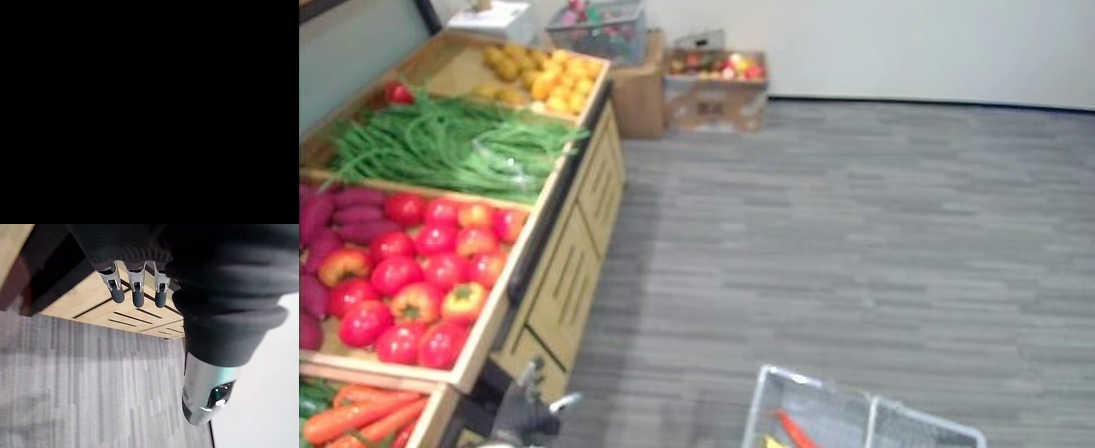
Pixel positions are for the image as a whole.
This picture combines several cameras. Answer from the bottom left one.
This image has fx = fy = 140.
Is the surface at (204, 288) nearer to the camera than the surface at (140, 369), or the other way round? The surface at (204, 288)
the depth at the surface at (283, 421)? 1309 mm
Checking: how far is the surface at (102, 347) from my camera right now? 798 mm
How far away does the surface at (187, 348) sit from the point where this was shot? 84 mm
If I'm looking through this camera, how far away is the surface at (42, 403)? 547 mm
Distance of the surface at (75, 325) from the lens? 717 mm
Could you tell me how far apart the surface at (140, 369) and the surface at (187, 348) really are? 933 mm
